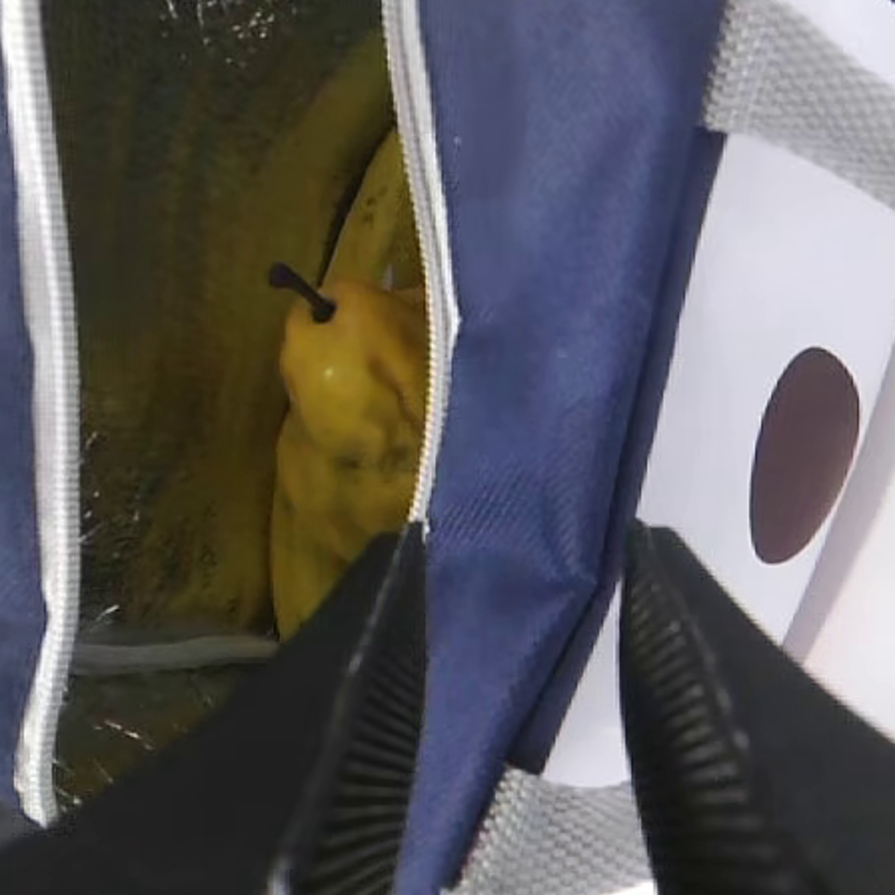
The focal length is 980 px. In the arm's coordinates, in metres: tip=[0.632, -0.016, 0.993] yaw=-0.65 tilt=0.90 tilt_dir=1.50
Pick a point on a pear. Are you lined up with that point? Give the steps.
Pear: at (354, 412)
Spot straight below the gripper: (890, 633)
Gap right in the picture ≈ -0.074 m
Gap up in the picture ≈ 0.044 m
Picture right, in the arm's axes = (cos(yaw), sin(yaw)) = (cos(-0.65), sin(-0.65)) = (0.796, -0.605)
Picture up, in the arm's axes = (-sin(yaw), cos(yaw)) = (0.605, 0.796)
Move = gap right · picture right + gap up · picture up = -0.074 · (0.796, -0.605) + 0.044 · (0.605, 0.796) = (-0.032, 0.080) m
Goal = tip + move = (0.632, -0.016) + (-0.032, 0.080) = (0.600, 0.064) m
Distance to move = √((-0.032)² + 0.080²) = 0.086 m
Lined up (within 0.02 m)? 0.086 ≥ 0.02, so no
